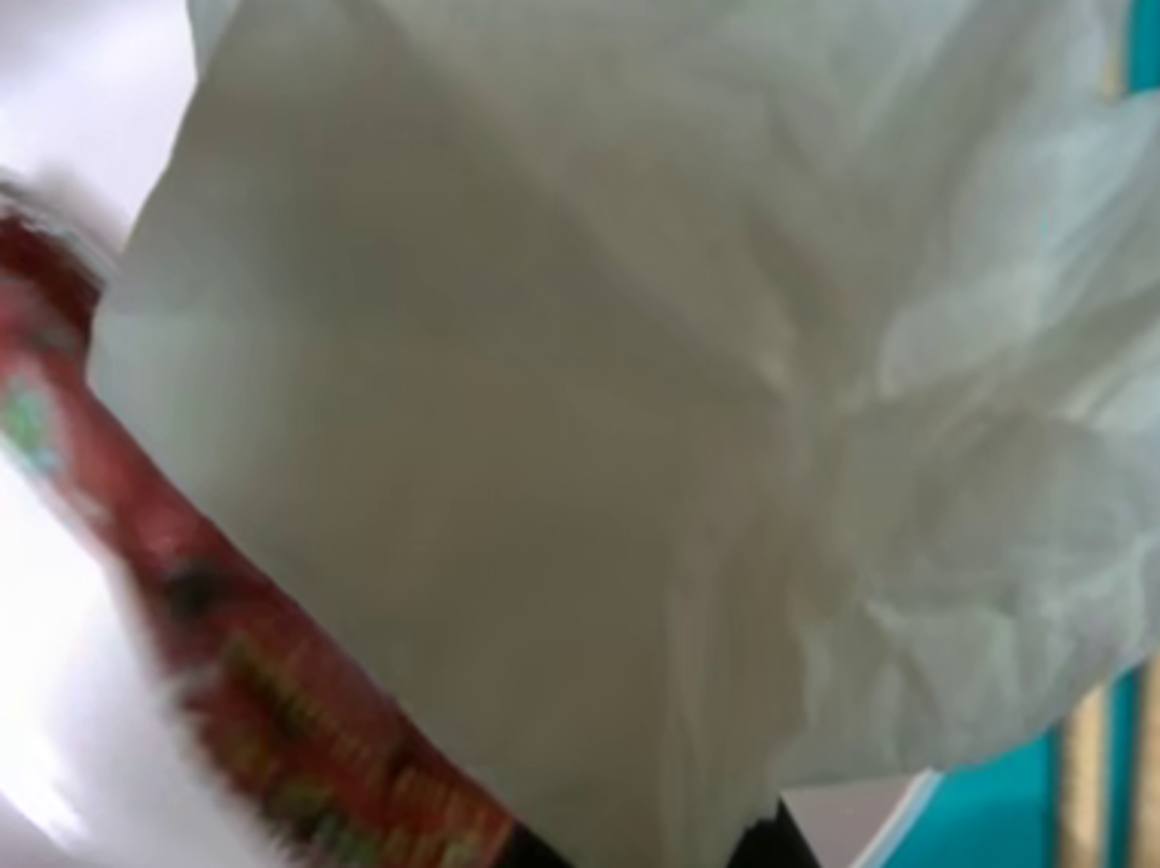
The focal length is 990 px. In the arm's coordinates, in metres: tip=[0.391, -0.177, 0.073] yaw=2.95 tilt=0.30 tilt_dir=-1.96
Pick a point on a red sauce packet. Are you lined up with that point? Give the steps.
Red sauce packet: pixel (391, 826)
Spot straight below the gripper: (629, 524)
Error right in the image: about -0.035 m
Error up in the image: about -0.038 m
Image right, in the arm's axes = (cos(yaw), sin(yaw)) = (cos(2.95), sin(2.95)) = (-0.982, 0.190)
Image up, in the arm's axes = (-sin(yaw), cos(yaw)) = (-0.190, -0.982)
Move = error right * image right + error up * image up = -0.035 * (-0.982, 0.190) + (-0.038) * (-0.190, -0.982) = (0.042, 0.031) m
Goal = tip + move = (0.391, -0.177) + (0.042, 0.031) = (0.433, -0.146) m
Distance to move = sqrt(0.042^2 + 0.031^2) = 0.052 m
Lined up (within 0.02 m)? 0.052 >= 0.02, so no
